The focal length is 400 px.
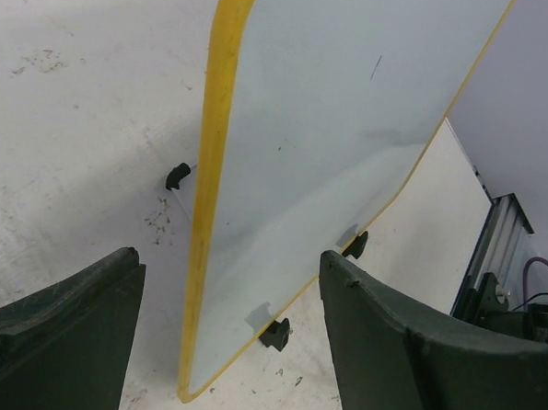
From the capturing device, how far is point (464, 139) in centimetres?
77.1

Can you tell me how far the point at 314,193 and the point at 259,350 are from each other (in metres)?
0.187

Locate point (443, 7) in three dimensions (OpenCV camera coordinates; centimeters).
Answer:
(8.5, -10.0, 21.0)

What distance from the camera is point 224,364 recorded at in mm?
282

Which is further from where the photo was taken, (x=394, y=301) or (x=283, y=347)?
(x=283, y=347)

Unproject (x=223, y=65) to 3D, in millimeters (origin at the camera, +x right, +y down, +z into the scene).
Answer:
(-12, -34, 96)

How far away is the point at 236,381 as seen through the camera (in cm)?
31.9

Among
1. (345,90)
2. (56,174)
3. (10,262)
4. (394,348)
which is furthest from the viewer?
(56,174)

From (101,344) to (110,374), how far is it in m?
0.013

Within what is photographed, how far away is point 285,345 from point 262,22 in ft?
0.937

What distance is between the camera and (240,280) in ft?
0.652

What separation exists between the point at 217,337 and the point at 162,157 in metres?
0.160

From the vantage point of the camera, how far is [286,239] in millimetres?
220

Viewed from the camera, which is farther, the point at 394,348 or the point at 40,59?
the point at 40,59

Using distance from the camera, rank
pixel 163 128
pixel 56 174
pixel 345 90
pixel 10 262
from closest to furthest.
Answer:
pixel 345 90, pixel 10 262, pixel 56 174, pixel 163 128

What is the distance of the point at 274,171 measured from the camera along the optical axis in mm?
154

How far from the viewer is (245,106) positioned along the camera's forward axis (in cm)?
11.2

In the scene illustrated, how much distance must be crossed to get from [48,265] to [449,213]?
1.809 feet

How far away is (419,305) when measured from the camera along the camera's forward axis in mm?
92

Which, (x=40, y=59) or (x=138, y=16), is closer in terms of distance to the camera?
(x=40, y=59)

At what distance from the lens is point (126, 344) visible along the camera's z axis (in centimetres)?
12.4

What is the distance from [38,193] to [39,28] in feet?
0.409

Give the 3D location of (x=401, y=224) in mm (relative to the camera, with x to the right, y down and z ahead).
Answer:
(161, 26, 524)
